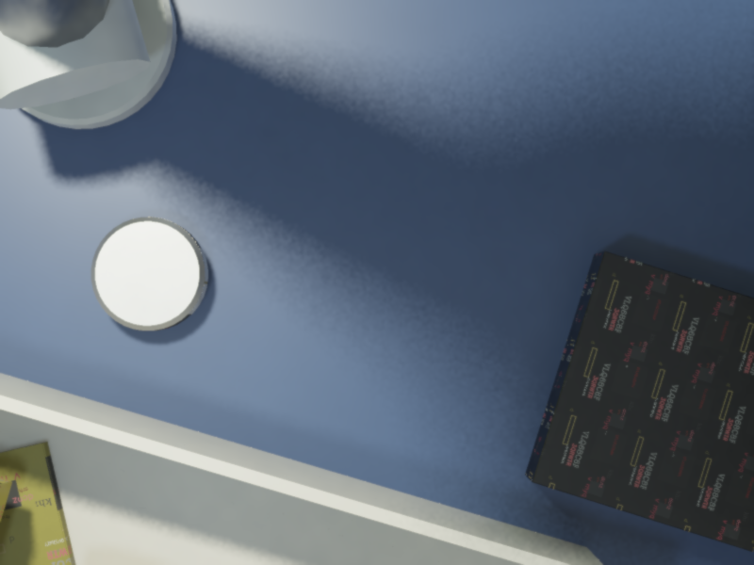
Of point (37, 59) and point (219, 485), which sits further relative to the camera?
point (219, 485)

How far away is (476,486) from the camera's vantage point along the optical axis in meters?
1.404

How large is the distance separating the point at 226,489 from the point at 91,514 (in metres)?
0.104

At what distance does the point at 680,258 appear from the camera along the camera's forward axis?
55.44 inches

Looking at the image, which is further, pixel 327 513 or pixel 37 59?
pixel 327 513

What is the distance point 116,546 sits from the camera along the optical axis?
1401 millimetres

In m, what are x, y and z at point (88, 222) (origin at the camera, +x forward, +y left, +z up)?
(1.409, 0.220, 0.046)

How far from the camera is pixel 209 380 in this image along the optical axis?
55.37 inches

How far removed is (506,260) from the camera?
1.408 metres

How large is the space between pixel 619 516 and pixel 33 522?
44.1cm

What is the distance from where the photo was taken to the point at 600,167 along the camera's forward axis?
141.0 centimetres

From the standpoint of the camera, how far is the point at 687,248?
140.8cm

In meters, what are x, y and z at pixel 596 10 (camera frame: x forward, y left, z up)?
(1.412, -0.167, 0.207)

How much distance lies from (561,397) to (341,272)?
0.647 ft

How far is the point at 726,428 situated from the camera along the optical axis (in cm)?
133.7

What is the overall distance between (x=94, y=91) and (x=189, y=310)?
0.178 m
